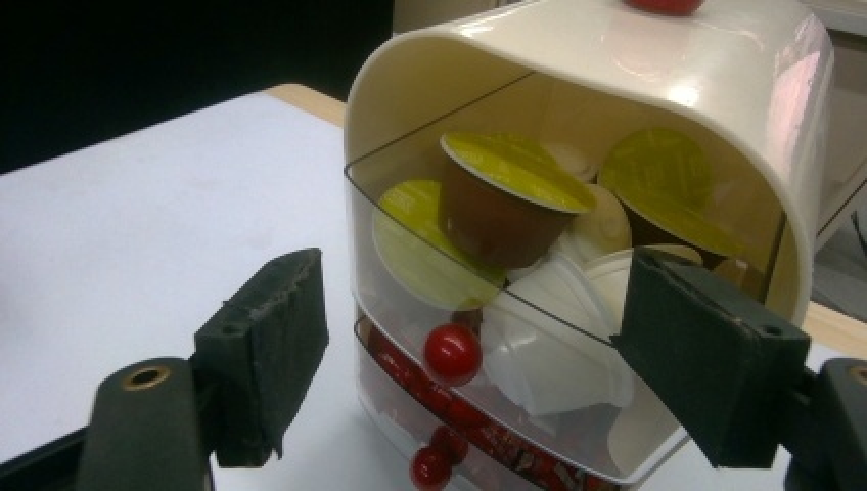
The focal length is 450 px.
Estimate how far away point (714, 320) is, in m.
0.070
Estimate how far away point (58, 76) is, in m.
0.731
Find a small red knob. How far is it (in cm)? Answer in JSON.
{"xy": [450, 354], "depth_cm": 13.1}
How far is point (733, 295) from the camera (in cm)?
7.5
